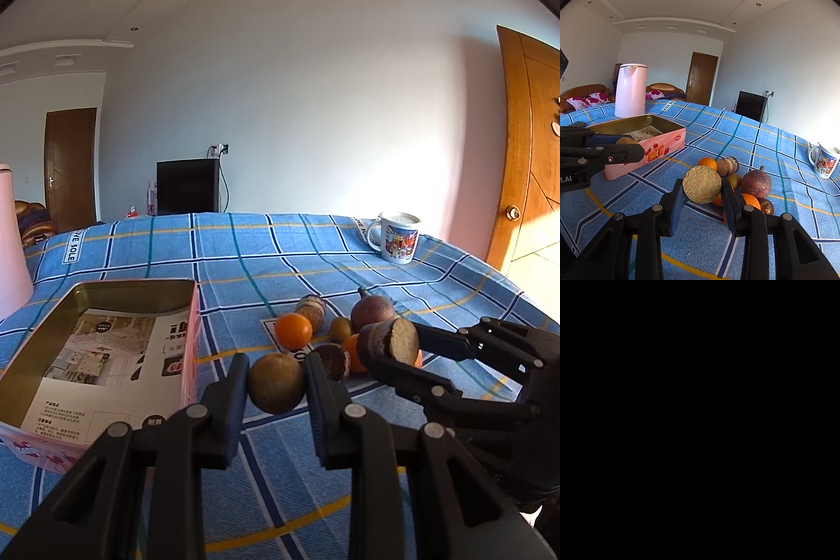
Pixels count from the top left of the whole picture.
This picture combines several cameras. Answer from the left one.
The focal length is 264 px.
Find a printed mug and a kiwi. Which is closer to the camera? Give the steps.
Printed mug: at (398, 237), depth ≈ 49.8 cm
Kiwi: at (342, 330), depth ≈ 26.0 cm
Comparison: 26.0 < 49.8
Closer to the camera: kiwi
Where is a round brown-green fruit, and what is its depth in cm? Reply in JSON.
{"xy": [276, 383], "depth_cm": 10.3}
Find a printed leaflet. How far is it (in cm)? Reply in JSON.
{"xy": [120, 362], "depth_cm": 20.6}
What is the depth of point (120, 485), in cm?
4.6
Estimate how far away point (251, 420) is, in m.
0.17
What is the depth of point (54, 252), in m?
0.36
